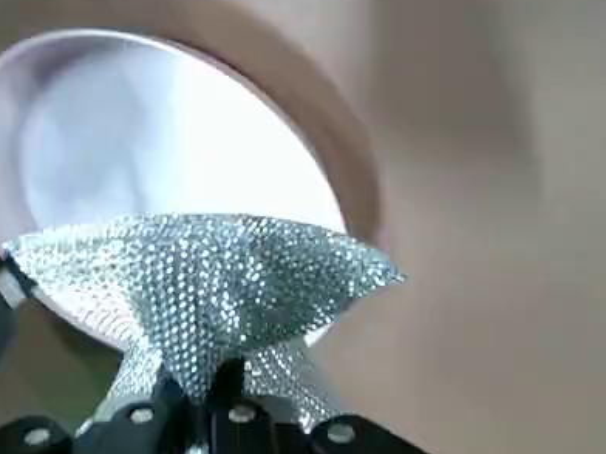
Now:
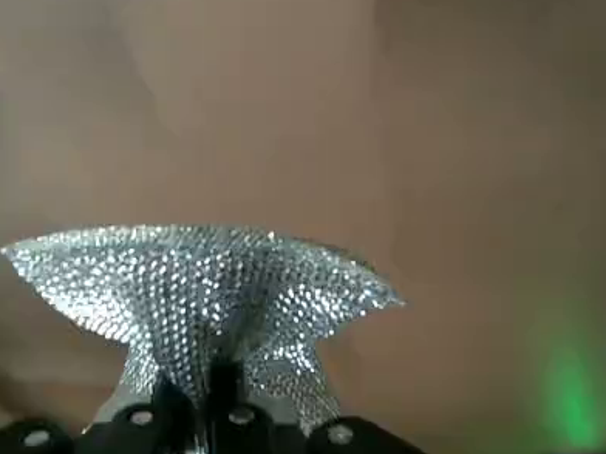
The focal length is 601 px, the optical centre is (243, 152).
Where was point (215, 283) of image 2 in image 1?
moved
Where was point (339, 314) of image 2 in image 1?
moved
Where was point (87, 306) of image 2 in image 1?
moved
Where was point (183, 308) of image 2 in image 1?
moved
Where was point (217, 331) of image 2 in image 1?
moved
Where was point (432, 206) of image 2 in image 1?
out of view
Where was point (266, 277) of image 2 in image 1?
moved
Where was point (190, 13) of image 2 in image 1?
out of view
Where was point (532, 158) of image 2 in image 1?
out of view
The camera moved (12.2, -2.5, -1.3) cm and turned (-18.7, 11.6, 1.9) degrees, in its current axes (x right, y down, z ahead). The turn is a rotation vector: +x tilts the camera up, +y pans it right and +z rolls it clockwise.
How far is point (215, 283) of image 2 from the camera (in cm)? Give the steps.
Same point in image 1: it moved, so can't triangulate
Estimated depth ~ 12.2 cm
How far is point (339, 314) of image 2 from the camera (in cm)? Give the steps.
Same point in image 1: it moved, so can't triangulate
Estimated depth ~ 13.1 cm
